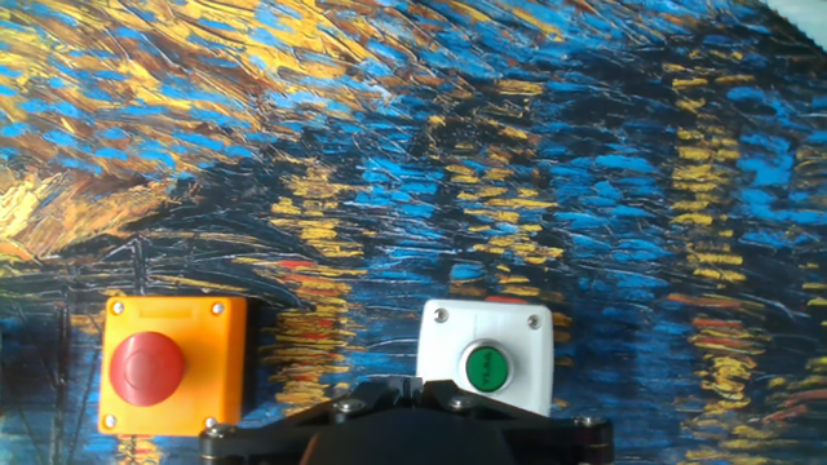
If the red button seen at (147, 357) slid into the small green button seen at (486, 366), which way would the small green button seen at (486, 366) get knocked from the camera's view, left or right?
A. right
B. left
A
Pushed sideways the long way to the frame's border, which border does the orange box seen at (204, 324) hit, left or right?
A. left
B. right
B
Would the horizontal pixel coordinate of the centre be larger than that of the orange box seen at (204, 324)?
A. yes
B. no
A
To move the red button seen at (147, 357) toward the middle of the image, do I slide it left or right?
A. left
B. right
B
